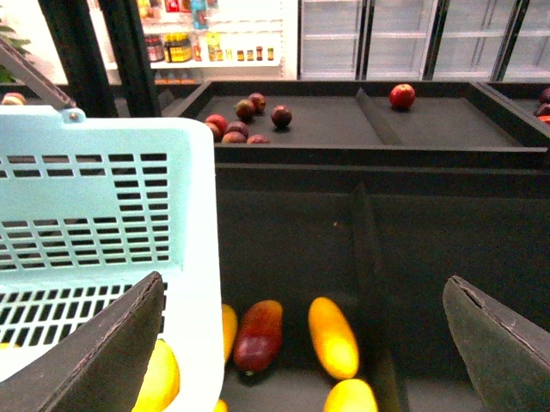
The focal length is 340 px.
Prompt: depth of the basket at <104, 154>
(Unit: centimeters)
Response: 32.9 cm

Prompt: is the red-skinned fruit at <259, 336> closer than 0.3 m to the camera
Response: Nope

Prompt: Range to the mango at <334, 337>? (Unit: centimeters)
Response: 48.1 cm

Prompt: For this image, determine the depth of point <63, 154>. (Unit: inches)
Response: 12.7 in

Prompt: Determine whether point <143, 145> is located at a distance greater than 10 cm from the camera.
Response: Yep

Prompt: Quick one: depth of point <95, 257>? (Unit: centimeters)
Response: 39.8 cm

